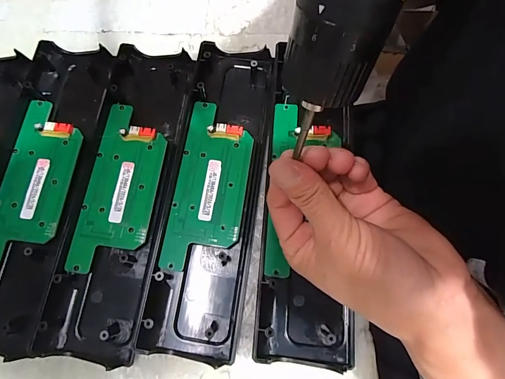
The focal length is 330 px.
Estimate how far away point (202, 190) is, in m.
0.252
